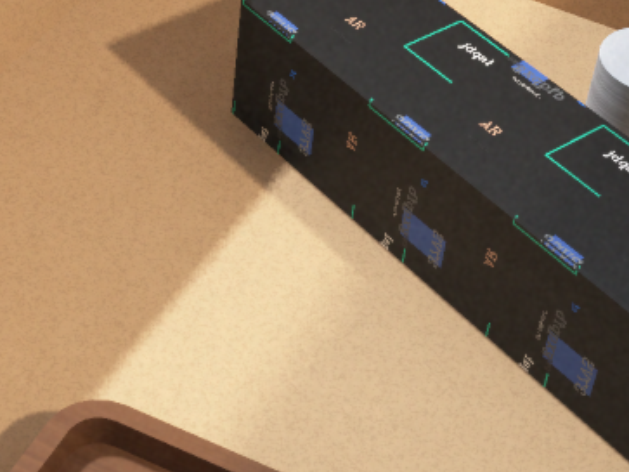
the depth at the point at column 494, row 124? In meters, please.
0.430 m
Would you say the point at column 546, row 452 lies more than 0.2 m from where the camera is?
yes
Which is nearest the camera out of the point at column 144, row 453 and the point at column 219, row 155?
the point at column 144, row 453
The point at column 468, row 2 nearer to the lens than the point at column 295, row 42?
no
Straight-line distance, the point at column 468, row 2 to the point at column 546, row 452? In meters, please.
0.175 m
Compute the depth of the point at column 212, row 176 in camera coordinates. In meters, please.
0.467 m
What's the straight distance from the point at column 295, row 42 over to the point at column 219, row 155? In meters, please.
0.043 m
